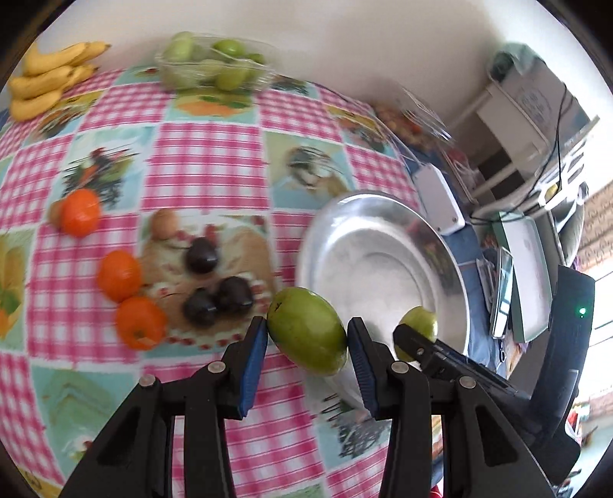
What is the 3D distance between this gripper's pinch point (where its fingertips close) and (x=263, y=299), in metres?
0.067

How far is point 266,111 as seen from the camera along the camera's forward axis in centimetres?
27.5

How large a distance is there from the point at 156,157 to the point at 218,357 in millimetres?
201

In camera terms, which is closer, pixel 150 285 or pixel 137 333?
pixel 137 333

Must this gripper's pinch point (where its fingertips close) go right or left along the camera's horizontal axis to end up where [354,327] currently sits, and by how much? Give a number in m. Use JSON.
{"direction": "right", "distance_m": 0.024}

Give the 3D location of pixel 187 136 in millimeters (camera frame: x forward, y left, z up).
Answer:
(209, 131, 140)

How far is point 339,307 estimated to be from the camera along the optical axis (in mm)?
212

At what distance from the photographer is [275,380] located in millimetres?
166

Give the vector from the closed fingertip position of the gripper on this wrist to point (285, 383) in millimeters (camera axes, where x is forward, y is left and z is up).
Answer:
(38, 15, -60)

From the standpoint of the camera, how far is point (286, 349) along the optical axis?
0.379 ft

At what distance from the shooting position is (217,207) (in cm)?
19.9

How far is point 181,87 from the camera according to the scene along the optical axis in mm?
222

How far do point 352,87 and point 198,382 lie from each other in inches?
21.44

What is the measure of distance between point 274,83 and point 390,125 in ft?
0.799

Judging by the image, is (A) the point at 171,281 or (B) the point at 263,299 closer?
(A) the point at 171,281

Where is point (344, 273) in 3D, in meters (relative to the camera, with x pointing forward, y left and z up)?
(0.229, -0.038, -0.010)

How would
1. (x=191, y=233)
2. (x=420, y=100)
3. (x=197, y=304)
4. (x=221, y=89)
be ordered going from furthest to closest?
(x=420, y=100)
(x=221, y=89)
(x=191, y=233)
(x=197, y=304)

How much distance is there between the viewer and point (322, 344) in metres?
0.109

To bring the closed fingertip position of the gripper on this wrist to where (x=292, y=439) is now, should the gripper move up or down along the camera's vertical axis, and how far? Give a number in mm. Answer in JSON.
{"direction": "down", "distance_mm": 106}

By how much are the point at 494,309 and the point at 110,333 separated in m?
0.522

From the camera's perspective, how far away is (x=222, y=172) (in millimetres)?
214

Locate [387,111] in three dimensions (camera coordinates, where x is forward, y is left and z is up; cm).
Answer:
(41.7, -18.0, 33.3)

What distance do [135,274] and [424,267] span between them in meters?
0.313

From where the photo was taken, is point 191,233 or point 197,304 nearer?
point 197,304

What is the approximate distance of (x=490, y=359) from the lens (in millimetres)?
298

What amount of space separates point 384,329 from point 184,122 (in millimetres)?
324

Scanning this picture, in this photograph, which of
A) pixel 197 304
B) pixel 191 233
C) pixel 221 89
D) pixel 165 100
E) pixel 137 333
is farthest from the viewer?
pixel 221 89
